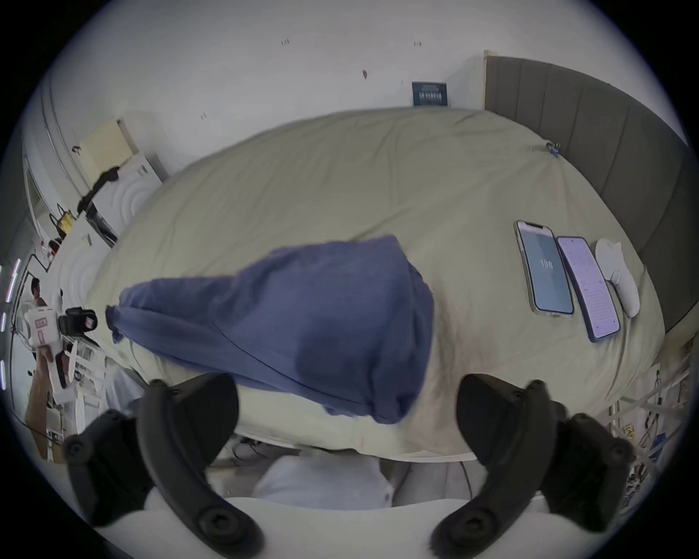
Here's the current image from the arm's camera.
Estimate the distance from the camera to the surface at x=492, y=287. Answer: Maybe 19.9 cm.
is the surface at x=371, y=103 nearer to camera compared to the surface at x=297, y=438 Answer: nope
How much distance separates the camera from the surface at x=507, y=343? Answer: Somewhere near 16.4 cm.
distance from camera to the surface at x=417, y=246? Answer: Close to 24.6 cm.
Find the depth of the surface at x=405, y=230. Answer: Approximately 26.4 cm.
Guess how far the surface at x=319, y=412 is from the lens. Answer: That's 17.5 cm.
